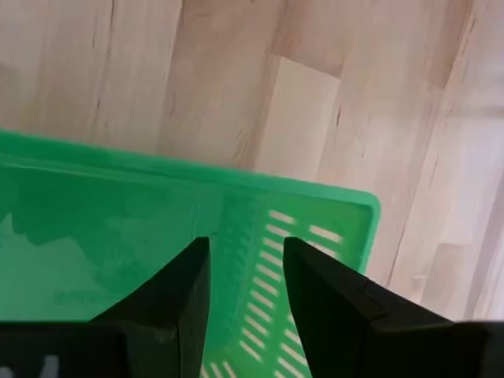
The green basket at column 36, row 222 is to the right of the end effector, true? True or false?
false
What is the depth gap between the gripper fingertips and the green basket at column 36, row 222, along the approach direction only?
18 mm.
